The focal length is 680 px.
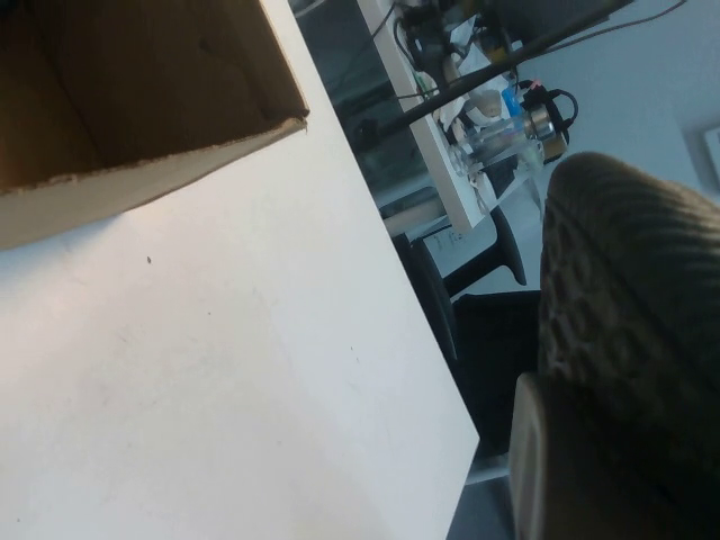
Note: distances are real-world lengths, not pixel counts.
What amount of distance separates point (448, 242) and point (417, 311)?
181.7 cm

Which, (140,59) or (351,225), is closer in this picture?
(140,59)

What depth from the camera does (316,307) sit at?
55.3 centimetres

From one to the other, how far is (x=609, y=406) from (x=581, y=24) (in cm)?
87.7

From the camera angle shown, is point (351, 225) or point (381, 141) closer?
point (351, 225)

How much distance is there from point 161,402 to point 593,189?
1.019 ft

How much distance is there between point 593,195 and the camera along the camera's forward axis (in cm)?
9.2

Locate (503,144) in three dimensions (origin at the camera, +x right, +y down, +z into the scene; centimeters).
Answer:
(27.2, -26.0, 126.4)

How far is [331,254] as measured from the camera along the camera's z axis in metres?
0.612

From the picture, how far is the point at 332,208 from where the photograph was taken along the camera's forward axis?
2.136 feet

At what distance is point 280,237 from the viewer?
54.0 centimetres

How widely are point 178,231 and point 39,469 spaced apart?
180mm

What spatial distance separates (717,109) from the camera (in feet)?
7.509

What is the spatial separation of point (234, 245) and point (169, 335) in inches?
4.28

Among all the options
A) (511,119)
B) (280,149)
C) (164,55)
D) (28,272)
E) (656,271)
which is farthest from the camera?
(511,119)

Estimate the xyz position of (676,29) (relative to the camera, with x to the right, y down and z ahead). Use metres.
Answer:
(1.064, -0.849, 2.284)

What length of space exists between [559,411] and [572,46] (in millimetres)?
2567

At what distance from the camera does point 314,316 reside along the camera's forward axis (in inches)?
21.40

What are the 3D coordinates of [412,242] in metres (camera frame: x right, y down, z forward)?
(0.107, -0.082, 1.298)

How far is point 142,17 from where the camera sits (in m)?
0.343

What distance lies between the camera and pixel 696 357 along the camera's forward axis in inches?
2.72

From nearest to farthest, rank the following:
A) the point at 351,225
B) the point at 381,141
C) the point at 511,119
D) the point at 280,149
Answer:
the point at 280,149 → the point at 351,225 → the point at 381,141 → the point at 511,119

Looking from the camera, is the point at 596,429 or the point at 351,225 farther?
the point at 351,225
